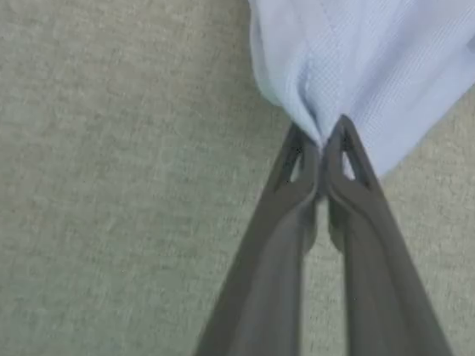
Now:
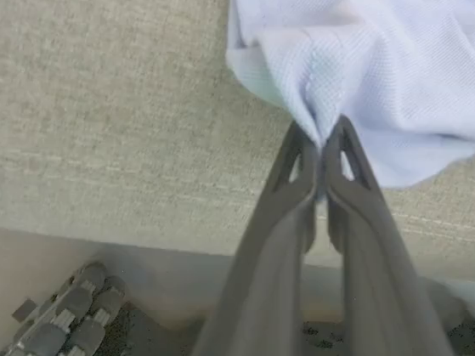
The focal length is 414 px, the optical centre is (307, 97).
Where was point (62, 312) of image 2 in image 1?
out of view
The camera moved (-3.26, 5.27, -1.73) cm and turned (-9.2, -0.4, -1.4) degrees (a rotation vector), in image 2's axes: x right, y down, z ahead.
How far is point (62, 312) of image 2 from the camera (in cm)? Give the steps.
Match in image 1: out of view, so can't triangulate
Depth ≈ 27.7 cm
